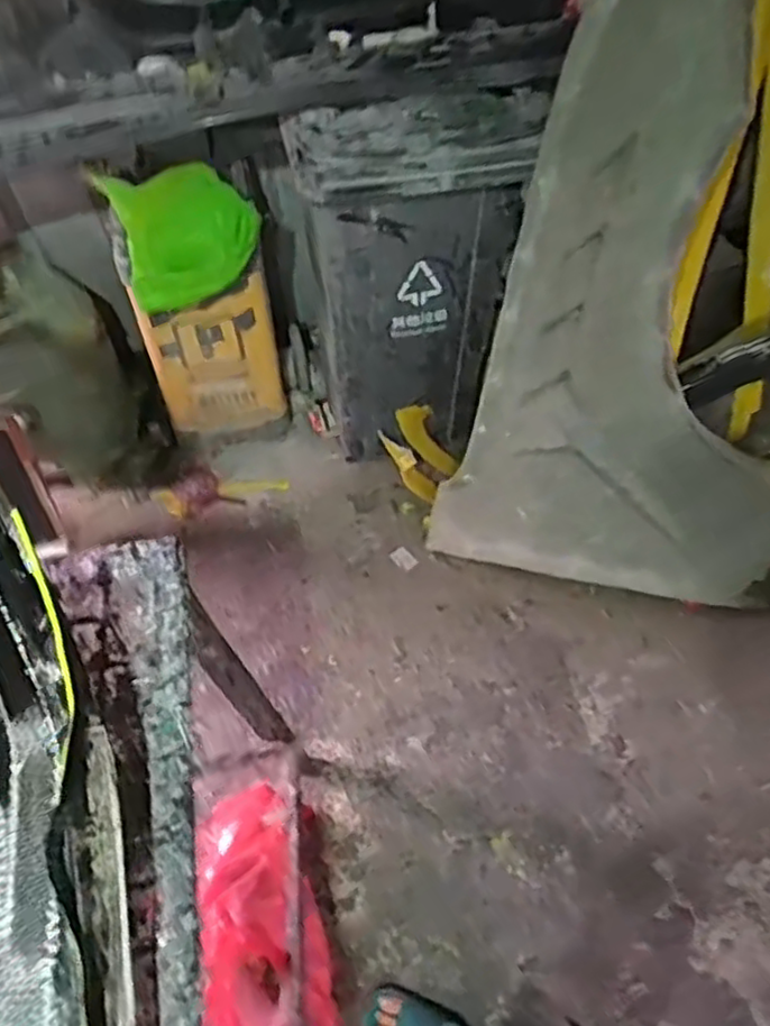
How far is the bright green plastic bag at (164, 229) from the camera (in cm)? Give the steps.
Endpoints: (90, 173), (245, 273)
Physical size ≈ 37.5 cm
Size in the image = √((245 − 90)² + (273 − 173)²) = 184 px
Focal length ≈ 750 px
Depth = focal length × physical size / size in the image = 750 × 37.5 / 184 = 152.9 cm
